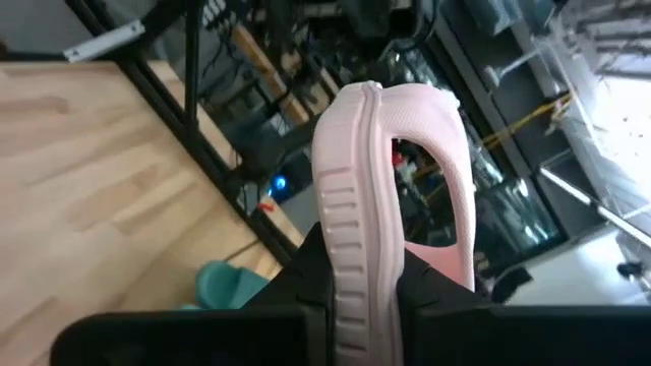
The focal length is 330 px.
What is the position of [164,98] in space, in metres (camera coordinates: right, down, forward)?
(-0.371, -0.193, 0.764)

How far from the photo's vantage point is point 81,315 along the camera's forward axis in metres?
0.404

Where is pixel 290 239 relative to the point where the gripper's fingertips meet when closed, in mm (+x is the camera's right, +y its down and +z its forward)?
(-103, 143, 808)

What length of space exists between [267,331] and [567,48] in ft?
13.477

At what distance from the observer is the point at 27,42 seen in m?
0.554

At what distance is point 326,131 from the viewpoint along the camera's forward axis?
3.25 inches

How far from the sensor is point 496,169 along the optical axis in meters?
4.551

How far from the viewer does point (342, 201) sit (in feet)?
0.257

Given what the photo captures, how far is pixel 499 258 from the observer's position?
455.5 centimetres

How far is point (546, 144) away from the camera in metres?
4.394

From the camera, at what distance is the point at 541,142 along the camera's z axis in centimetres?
440.9

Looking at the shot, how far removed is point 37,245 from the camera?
40.5 cm

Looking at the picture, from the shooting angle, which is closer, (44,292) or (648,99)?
(44,292)

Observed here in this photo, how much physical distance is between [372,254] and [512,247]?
5.233 m

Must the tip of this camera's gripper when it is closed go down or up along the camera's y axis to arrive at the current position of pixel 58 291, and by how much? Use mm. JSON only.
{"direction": "down", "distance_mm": 116}

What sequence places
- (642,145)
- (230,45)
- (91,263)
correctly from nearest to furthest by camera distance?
(91,263) → (230,45) → (642,145)

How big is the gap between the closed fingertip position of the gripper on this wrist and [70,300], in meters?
0.456

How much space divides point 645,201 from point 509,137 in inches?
61.22

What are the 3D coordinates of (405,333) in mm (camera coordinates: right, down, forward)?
(16, 30, 65)

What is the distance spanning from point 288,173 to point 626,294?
14.933ft

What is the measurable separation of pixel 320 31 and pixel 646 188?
179.15 inches

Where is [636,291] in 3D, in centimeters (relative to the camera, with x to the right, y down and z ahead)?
(380.2, 134.2, 398.7)

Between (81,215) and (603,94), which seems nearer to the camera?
(81,215)

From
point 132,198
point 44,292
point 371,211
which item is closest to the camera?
point 371,211

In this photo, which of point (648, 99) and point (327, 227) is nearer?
point (327, 227)

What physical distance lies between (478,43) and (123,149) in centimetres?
468.5

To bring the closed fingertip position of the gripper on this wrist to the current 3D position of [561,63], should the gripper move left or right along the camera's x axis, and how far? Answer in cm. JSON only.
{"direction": "right", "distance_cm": 242.8}
